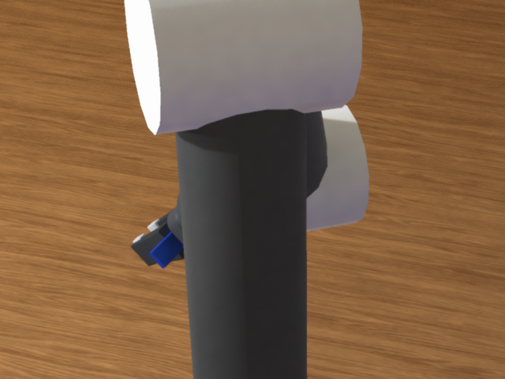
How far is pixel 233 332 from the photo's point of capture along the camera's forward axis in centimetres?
45.8

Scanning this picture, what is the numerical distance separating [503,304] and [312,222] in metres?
1.405

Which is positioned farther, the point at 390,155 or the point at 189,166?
the point at 390,155

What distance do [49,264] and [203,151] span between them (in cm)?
159.2

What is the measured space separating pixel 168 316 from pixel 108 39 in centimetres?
102.1

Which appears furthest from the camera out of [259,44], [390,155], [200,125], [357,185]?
[390,155]

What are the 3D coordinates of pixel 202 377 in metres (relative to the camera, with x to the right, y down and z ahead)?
(-0.025, 0.094, 0.483)

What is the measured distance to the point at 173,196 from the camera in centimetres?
212.4

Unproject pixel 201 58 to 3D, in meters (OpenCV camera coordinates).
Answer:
(-0.020, -0.051, 0.377)

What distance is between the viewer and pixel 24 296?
6.175ft

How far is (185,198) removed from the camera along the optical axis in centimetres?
44.2

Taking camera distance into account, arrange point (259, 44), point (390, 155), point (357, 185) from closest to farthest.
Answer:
point (259, 44) → point (357, 185) → point (390, 155)

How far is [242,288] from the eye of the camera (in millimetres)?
444

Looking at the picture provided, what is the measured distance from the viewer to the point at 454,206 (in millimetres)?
2125

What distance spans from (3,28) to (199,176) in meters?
2.349

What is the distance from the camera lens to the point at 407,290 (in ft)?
6.319

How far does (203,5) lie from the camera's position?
1.229ft

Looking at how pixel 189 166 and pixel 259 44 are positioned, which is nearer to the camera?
pixel 259 44

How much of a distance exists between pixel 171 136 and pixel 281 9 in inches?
75.55

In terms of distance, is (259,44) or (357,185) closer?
(259,44)

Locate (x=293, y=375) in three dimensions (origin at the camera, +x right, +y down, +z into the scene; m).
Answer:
(0.020, 0.092, 0.480)

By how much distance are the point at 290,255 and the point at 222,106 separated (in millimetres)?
88

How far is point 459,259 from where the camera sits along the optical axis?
1.998m
